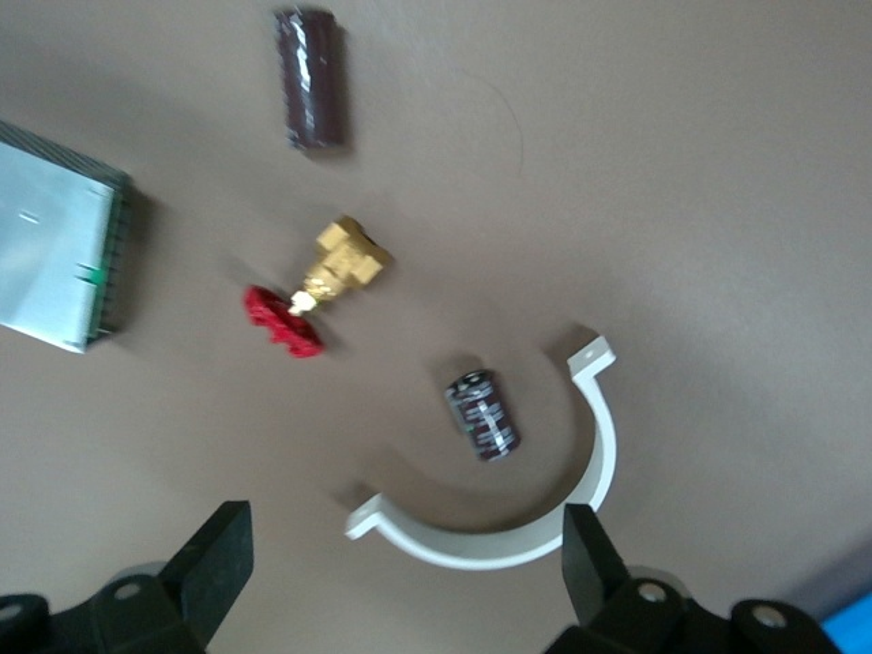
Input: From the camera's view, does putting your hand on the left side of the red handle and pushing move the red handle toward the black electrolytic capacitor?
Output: yes
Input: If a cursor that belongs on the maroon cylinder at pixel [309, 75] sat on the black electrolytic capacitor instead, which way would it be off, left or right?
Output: right
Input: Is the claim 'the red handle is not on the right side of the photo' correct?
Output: yes
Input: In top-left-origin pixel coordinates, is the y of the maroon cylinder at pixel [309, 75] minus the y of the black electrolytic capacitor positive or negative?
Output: negative
